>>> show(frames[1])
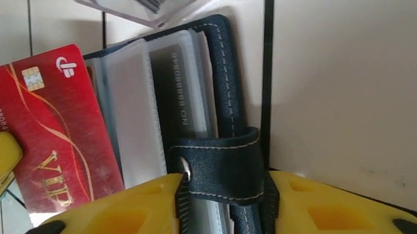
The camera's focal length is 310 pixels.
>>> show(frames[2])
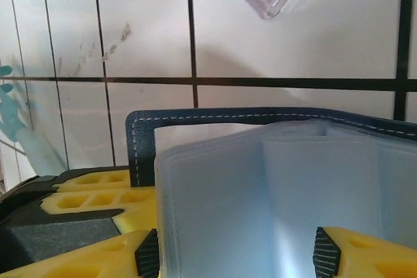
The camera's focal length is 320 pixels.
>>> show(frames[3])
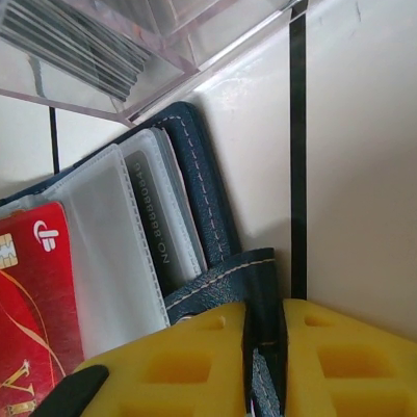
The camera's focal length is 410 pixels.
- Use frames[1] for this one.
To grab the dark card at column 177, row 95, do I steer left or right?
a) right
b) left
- b
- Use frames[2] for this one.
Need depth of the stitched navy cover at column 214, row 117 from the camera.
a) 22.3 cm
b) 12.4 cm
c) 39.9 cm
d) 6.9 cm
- b
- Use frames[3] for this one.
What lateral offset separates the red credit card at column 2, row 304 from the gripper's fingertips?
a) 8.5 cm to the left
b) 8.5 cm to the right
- a
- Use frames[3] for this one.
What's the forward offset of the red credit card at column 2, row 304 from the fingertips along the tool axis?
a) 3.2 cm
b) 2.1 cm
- a
